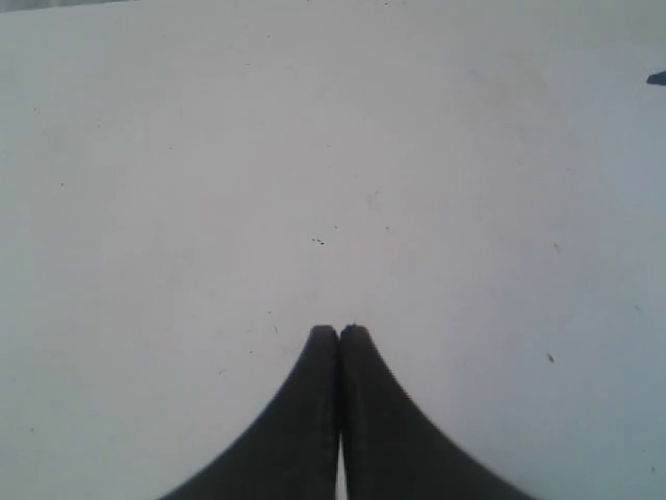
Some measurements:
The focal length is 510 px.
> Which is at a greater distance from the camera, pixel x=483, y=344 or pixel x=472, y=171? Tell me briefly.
Pixel x=472, y=171, I'd say.
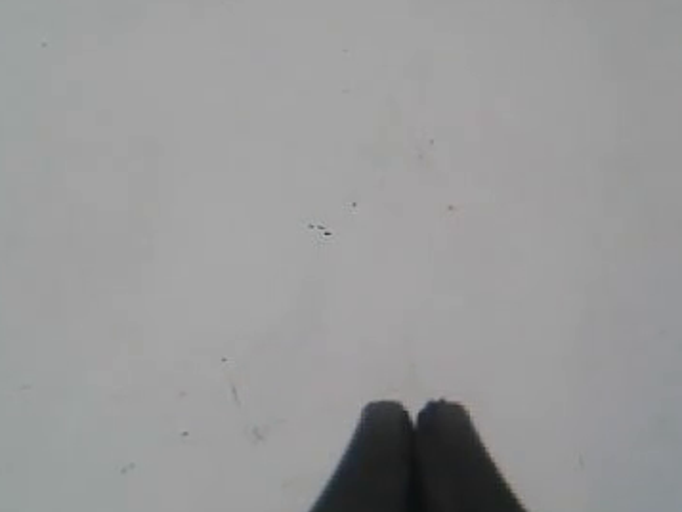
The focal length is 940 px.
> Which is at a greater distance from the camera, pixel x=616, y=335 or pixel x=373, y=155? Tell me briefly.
Pixel x=373, y=155, I'd say.
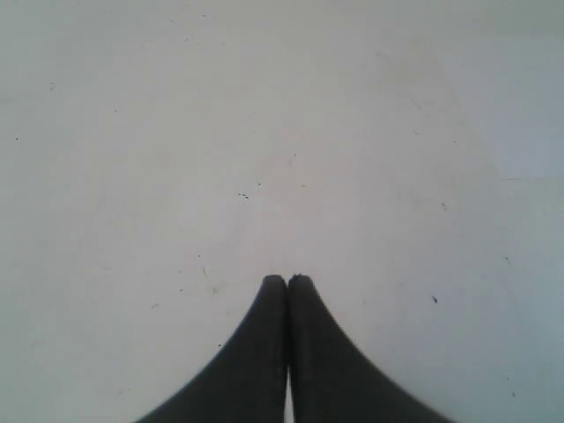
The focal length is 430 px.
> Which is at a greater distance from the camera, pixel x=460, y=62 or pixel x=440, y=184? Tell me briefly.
Pixel x=460, y=62, I'd say.
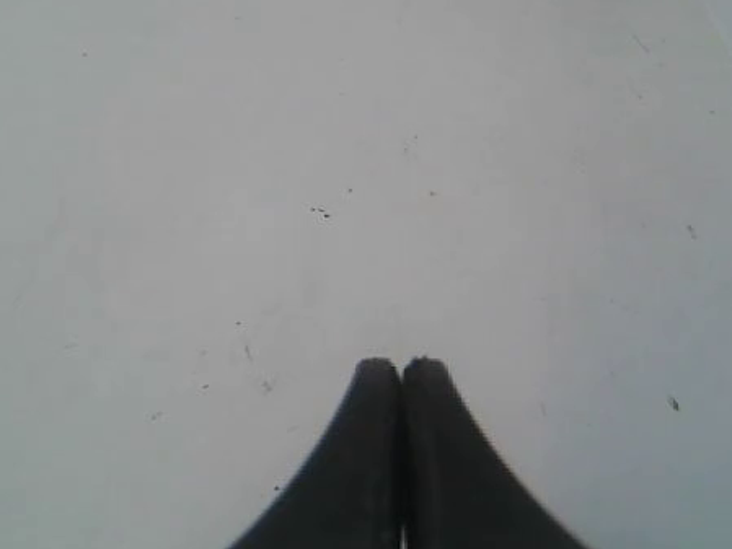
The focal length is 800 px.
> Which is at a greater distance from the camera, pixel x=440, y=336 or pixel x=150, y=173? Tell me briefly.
Pixel x=150, y=173, I'd say.
